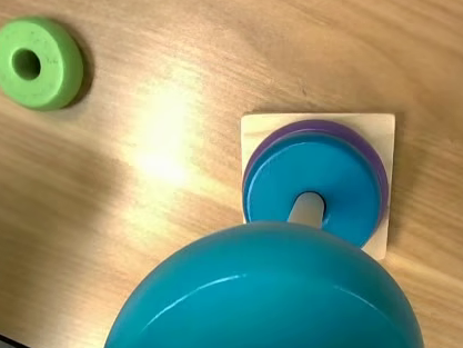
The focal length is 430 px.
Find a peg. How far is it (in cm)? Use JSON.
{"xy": [304, 211], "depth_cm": 18.0}
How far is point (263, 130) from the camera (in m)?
0.238
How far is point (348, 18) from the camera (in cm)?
23.3
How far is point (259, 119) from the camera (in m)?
0.237
